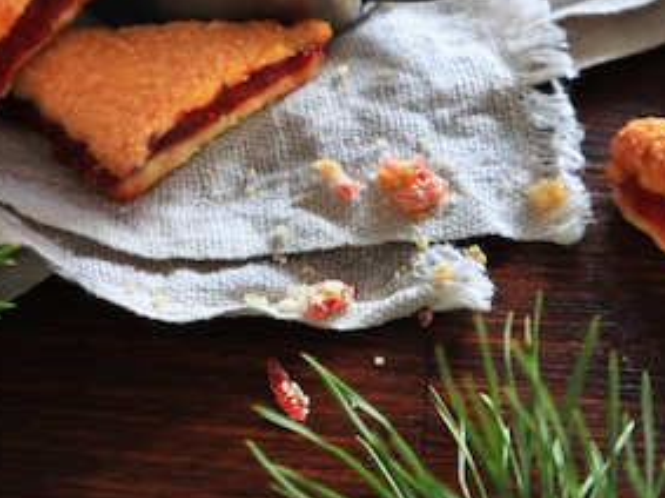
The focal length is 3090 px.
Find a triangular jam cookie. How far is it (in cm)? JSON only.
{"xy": [158, 90], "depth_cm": 56.7}
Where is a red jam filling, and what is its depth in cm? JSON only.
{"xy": [179, 125], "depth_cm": 57.2}
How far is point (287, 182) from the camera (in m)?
0.577
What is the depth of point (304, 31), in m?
0.588
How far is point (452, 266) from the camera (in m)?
0.558
